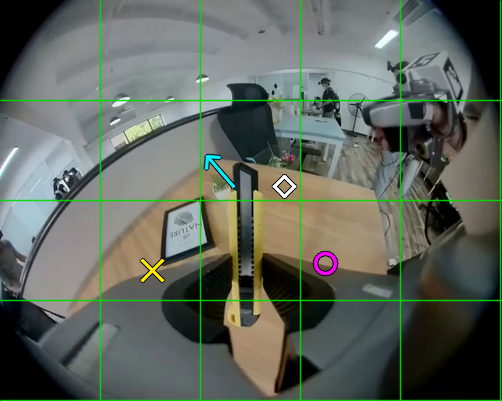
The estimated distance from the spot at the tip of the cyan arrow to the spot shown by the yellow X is 61 centimeters.
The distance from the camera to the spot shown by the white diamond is 41 centimeters.
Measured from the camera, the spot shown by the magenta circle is 21 centimeters away.
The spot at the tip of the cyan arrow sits 66 centimeters from the camera.
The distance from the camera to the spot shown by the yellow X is 24 centimeters.
